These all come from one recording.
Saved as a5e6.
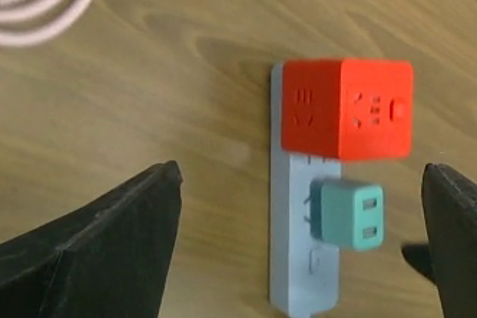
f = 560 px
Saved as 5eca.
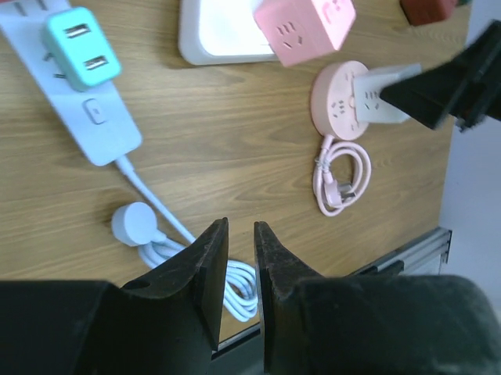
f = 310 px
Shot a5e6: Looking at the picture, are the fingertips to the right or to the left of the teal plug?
left
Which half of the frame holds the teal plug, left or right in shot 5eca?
left
